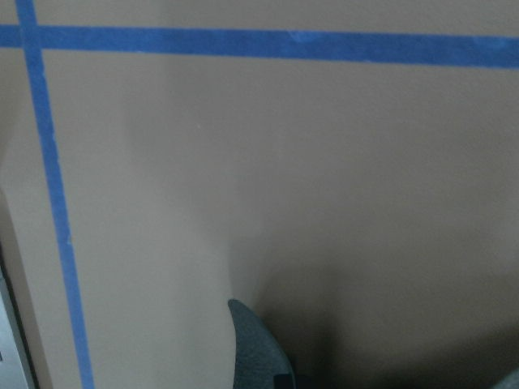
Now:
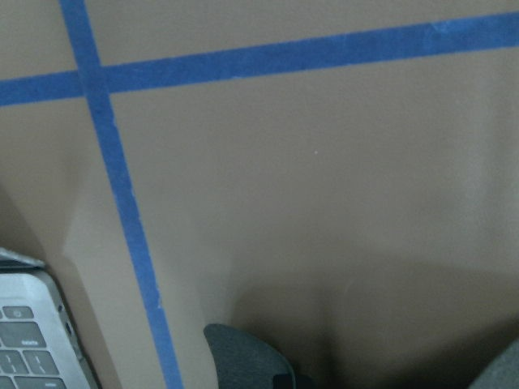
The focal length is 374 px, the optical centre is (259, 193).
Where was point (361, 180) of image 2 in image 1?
[232, 155]
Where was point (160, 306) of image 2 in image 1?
[69, 243]
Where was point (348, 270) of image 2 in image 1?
[219, 233]
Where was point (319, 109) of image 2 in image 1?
[202, 89]
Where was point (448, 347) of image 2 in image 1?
[297, 316]
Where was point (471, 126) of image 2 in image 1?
[318, 123]
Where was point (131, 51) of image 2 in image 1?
[61, 16]
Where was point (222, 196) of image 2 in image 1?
[123, 151]
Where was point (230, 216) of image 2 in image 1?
[129, 170]
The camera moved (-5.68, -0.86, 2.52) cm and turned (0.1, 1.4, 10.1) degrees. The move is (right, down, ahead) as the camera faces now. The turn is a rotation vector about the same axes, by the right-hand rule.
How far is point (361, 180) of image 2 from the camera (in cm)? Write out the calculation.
Same point in image 1: (232, 155)
Lens distortion: small
Corrected for the turn = (232, 155) rotated by (-0.1, -1.4, -10.1) degrees = (217, 162)
Disparity in x = 217 - 361 = -144 px
Pixels from centre = 217 - 259 = -42 px
Depth = (focal length · move right - pixels from centre · move ahead) / disparity = (374 · (-5.68) - (-42) · 2.52) / (-144) = (-2124.32 - (-105.84)) / (-144) = -2018.48 / (-144) = 14.0 cm
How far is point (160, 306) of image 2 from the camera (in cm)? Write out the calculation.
Same point in image 1: (69, 243)
Lens distortion: small
Corrected for the turn = (69, 243) rotated by (-0.1, -1.4, -10.1) degrees = (69, 278)
Disparity in x = 69 - 160 = -91 px
Pixels from centre = 69 - 259 = -190 px
Depth = (focal length · move right - pixels from centre · move ahead) / disparity = (374 · (-5.68) - (-190) · 2.52) / (-91) = (-2124.32 - (-478.8)) / (-91) = -1645.52 / (-91) = 18.1 cm
